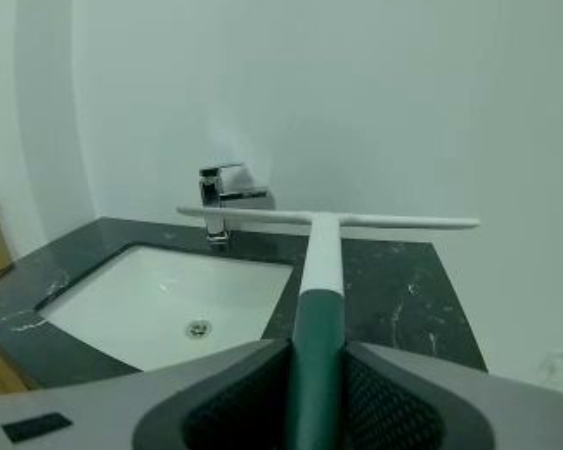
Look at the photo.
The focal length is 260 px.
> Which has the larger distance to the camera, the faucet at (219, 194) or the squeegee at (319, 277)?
The faucet
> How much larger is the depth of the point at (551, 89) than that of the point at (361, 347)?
23.3 centimetres
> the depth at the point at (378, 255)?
51.0 centimetres
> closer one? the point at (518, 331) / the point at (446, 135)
The point at (446, 135)
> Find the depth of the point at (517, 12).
29.9 centimetres
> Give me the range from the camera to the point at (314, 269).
13.4 centimetres
